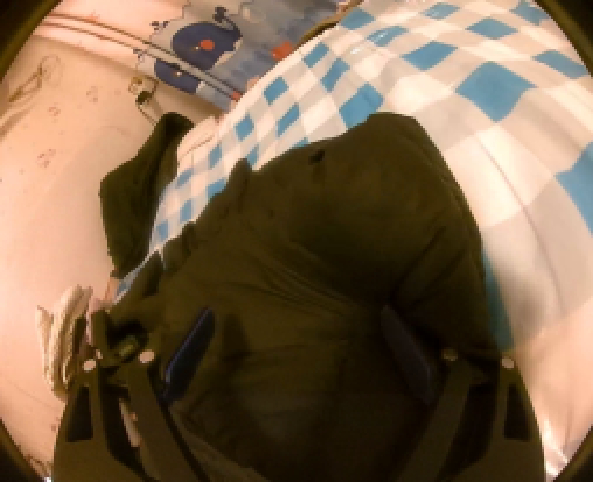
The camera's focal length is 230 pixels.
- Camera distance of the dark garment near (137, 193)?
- 63 centimetres
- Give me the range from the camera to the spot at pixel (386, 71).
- 18 centimetres
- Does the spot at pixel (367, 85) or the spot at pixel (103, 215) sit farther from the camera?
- the spot at pixel (103, 215)
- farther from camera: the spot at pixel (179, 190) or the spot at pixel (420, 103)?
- the spot at pixel (179, 190)
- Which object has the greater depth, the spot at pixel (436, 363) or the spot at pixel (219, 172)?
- the spot at pixel (219, 172)
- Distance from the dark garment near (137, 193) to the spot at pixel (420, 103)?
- 82 centimetres
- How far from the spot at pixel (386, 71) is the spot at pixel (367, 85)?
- 3 centimetres
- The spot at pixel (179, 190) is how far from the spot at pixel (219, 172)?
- 15 centimetres
